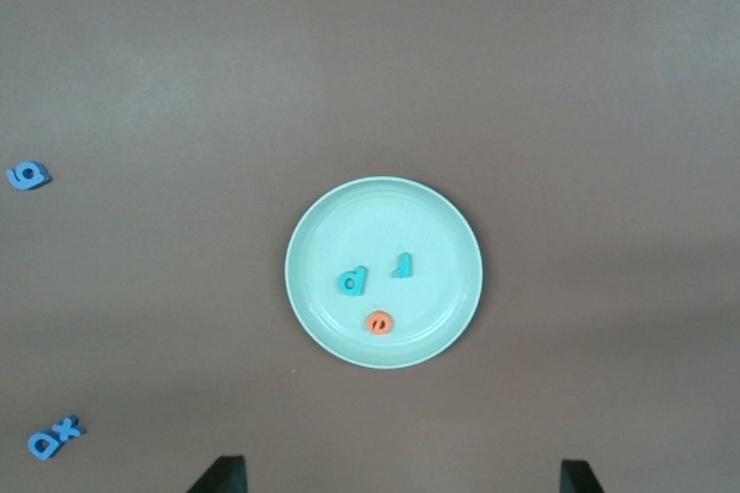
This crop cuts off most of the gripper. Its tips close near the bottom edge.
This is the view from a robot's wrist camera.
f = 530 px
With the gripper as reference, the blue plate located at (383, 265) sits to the left.
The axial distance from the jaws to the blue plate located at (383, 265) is 15.7 inches.
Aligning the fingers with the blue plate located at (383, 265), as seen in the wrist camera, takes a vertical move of 1.1 inches up.
